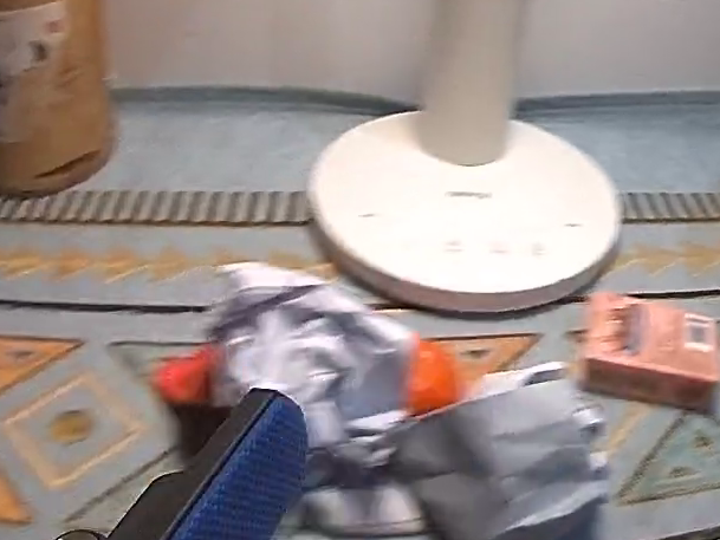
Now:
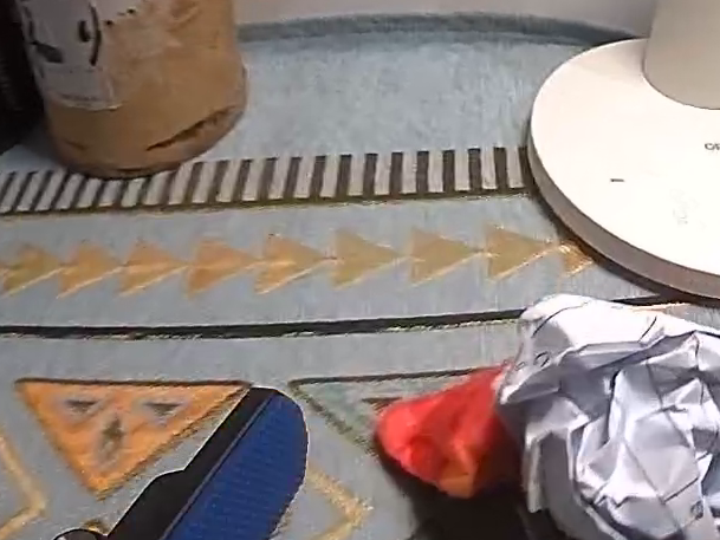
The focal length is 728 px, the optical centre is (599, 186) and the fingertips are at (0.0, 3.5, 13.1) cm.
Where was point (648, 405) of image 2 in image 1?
[289, 332]
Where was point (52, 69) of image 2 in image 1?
out of view
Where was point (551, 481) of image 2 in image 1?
[230, 382]
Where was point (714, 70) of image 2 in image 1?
[464, 134]
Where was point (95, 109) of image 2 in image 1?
[0, 142]
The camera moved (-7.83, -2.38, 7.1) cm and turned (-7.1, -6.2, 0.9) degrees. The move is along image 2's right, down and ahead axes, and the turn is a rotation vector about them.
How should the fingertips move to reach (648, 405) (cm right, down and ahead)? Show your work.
Match in image 1: (289, 332)
Lens distortion: too large to triangulate
Depth by eye ≈ 13.8 cm
Right of the camera ≈ 1.0 cm
Down from the camera ≈ 4.3 cm
Offset = (right, down, depth) - fingertips = (1.0, 4.3, 13.8) - (0.0, 3.5, 13.1) = (1.0, 0.8, 0.7) cm
Between the fingers? yes
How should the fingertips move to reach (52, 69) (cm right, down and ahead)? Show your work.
Match in image 1: out of view, so can't triangulate
Depth by eye ≈ 21.6 cm
Right of the camera ≈ -20.7 cm
Down from the camera ≈ -4.5 cm
Offset = (right, down, depth) - fingertips = (-20.7, -4.5, 21.6) - (0.0, 3.5, 13.1) = (-20.7, -8.0, 8.5) cm
Between the fingers? no
